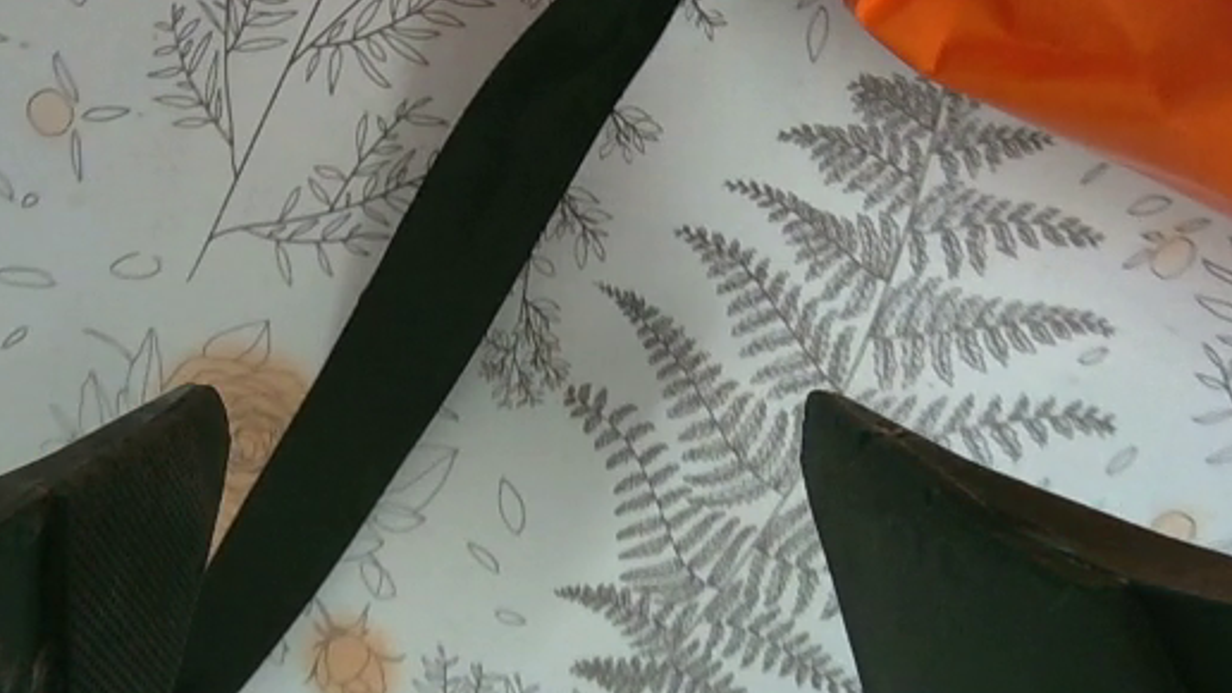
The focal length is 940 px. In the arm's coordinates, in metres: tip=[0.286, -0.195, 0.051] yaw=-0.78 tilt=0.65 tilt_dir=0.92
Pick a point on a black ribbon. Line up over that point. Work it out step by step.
Black ribbon: at (488, 194)
Going straight down, the gripper lands at: (532, 342)
Offset right in the picture ~ -0.008 m
Offset up in the picture ~ 0.030 m
Picture right, in the arm's axes = (cos(yaw), sin(yaw)) = (cos(-0.78), sin(-0.78)) = (0.711, -0.703)
Picture up, in the arm's axes = (-sin(yaw), cos(yaw)) = (0.703, 0.711)
Move = offset right * picture right + offset up * picture up = -0.008 * (0.711, -0.703) + 0.030 * (0.703, 0.711) = (0.015, 0.027) m
Goal = tip + move = (0.286, -0.195) + (0.015, 0.027) = (0.301, -0.168) m
Distance to move = sqrt(0.015**2 + 0.027**2) = 0.031 m
Lined up before the move (within 0.02 m)? 0.031 >= 0.02, so no
